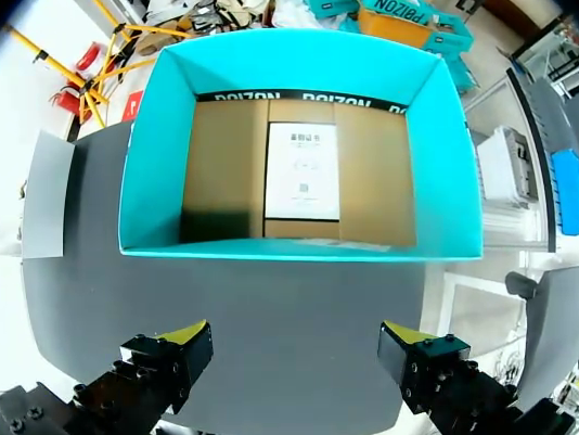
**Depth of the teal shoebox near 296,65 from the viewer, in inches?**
10.2 in

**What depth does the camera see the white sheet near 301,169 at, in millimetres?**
348 mm

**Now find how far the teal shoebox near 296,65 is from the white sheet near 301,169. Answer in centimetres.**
16.9 cm

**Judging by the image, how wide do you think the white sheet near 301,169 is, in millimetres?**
115 mm

